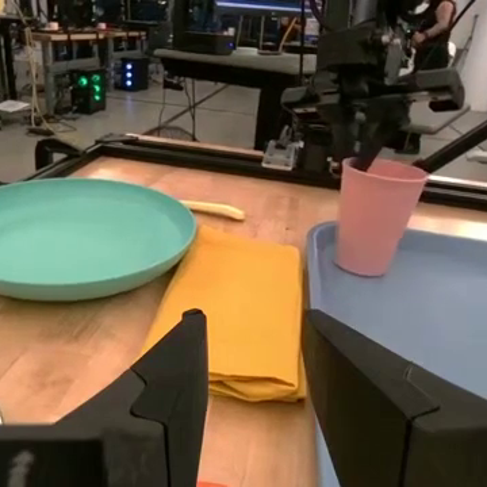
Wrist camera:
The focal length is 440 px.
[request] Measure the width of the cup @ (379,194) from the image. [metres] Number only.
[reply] 0.064
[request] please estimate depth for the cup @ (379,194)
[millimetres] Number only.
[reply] 397
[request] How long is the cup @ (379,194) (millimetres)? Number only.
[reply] 118
